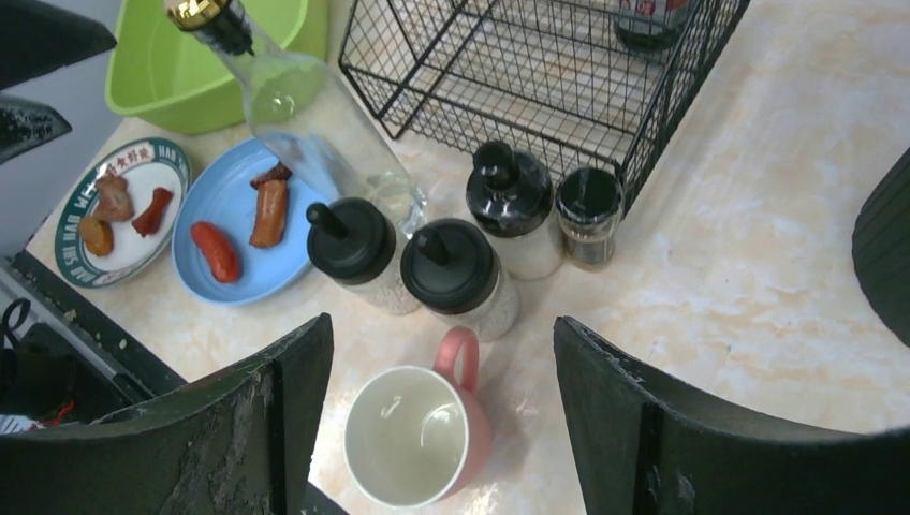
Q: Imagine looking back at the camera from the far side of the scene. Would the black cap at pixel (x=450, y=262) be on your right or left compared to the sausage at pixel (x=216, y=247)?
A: left
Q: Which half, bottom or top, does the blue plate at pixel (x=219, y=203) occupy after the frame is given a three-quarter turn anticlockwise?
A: top
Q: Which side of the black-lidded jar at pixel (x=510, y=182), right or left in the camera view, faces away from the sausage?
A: right
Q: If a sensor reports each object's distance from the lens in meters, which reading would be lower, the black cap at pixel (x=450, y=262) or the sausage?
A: the black cap
